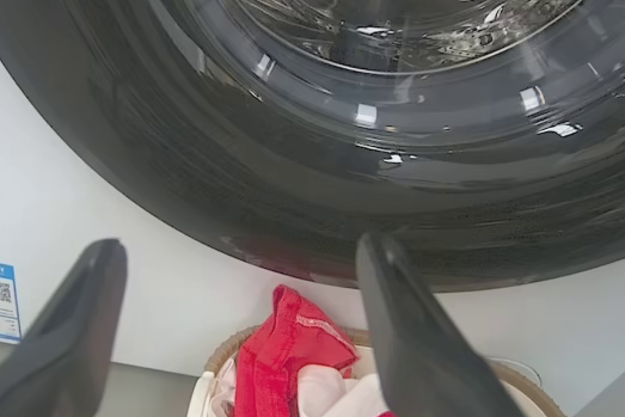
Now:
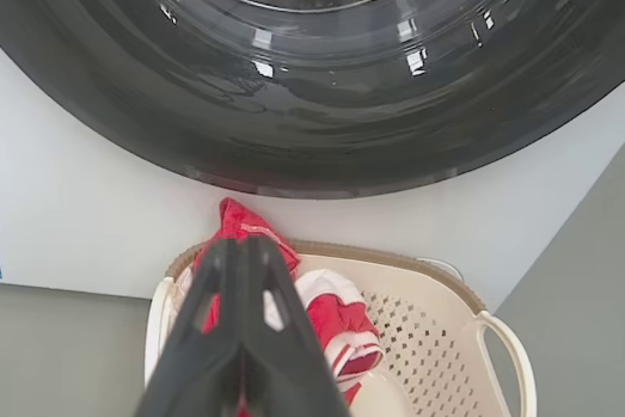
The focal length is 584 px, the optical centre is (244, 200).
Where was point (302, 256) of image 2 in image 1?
[361, 350]
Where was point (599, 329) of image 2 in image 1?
out of view
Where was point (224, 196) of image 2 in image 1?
[277, 282]
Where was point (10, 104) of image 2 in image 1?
[36, 156]
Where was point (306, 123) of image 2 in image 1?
[384, 206]
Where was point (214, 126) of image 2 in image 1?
[273, 202]
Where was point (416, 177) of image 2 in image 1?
[512, 277]
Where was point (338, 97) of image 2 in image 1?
[426, 179]
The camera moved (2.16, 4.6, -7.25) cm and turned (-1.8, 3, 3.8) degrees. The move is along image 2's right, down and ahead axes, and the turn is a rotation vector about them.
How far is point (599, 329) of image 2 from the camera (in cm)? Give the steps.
Match in image 1: out of view, so can't triangulate
Depth ≈ 77.0 cm
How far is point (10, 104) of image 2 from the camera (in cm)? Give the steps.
Match in image 1: (36, 156)
Lens distortion: small
Without the rotation = (36, 156) rotated by (1.8, -3, -3.8) degrees = (-3, 152)
Shift in y = 152 − 104 = 48 px
Pixels from centre = 152 − 200 = -48 px
Depth = (focal length × move down − pixels from centre × move ahead) / shift = (584 × 4.6 − (-48) × (-7.25)) / 48 = (2686.4 − 348) / 48 = 2338.4 / 48 = 48.7 cm
